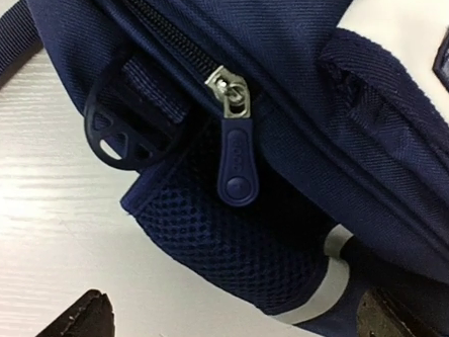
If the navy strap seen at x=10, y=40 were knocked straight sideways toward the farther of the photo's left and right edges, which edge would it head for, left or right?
right
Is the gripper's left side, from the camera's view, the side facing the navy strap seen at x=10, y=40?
yes
